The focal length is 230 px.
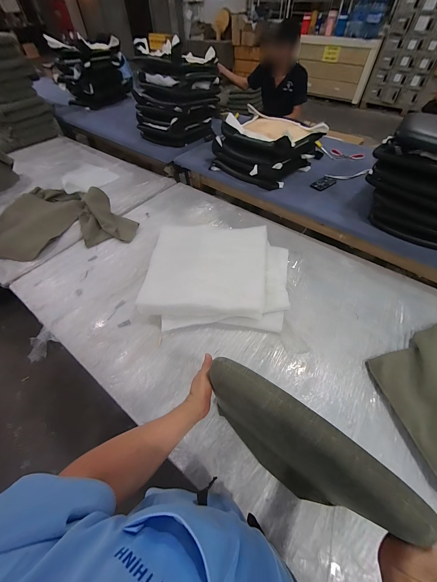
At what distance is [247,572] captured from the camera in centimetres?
23.5

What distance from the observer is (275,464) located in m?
0.672

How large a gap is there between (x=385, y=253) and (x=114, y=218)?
1.492 meters

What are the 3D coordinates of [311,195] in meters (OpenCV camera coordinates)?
(0.528, -0.541, 1.298)

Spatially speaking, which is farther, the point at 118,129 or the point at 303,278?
the point at 118,129

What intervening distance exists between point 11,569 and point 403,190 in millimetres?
1370

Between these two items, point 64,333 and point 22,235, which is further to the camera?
point 22,235

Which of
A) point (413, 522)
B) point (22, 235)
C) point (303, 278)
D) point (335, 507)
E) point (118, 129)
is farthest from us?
point (118, 129)

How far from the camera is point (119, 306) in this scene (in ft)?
3.353

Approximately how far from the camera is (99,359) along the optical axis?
2.921 feet

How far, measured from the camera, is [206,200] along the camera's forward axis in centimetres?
148.7

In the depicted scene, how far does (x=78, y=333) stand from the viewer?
0.950 meters

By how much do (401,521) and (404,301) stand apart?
0.899 m

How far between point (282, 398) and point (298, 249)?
933mm

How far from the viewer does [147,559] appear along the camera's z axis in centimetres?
18.5

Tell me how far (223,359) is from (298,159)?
1.386m

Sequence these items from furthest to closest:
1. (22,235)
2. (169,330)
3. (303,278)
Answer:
(22,235) → (303,278) → (169,330)

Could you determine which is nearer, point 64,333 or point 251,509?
point 251,509

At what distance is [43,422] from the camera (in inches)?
52.22

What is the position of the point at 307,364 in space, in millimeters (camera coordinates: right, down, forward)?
(328, 272, 850)

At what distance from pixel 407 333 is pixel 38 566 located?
3.786 feet

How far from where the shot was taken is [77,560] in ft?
0.550

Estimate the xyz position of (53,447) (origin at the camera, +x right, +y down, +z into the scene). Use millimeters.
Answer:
(-915, 866, 1269)
